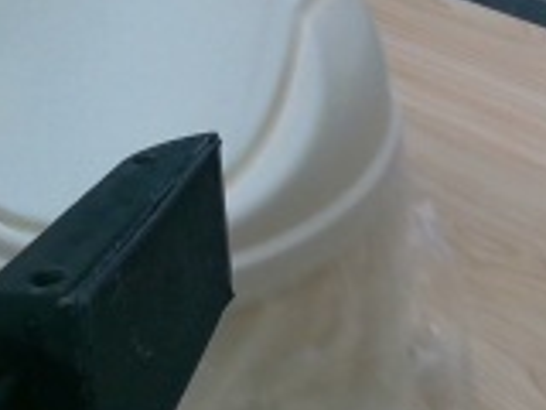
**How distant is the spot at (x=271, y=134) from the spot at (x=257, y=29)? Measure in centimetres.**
approximately 2.7 centimetres

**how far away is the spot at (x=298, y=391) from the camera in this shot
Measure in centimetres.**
approximately 23.2 centimetres

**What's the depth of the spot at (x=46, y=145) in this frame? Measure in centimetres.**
approximately 20.5 centimetres

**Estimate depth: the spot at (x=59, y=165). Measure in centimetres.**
approximately 20.3 centimetres

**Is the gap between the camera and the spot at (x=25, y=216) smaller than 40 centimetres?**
yes

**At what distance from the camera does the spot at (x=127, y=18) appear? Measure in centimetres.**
approximately 19.9 centimetres

